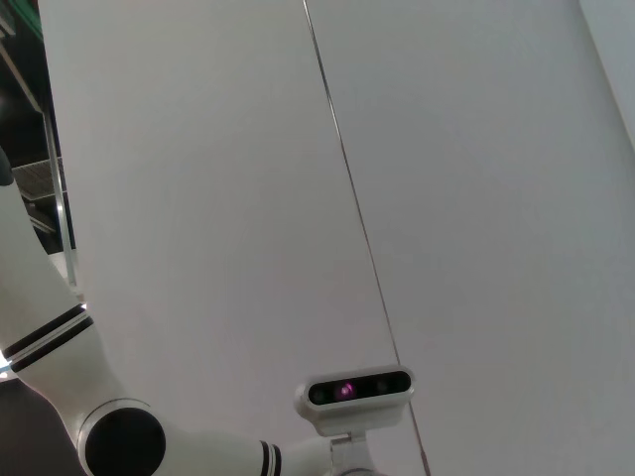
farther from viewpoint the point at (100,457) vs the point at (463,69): The point at (463,69)
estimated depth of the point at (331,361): 80 centimetres
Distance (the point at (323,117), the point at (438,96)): 16 centimetres
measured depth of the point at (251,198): 83 centimetres
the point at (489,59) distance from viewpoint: 82 centimetres
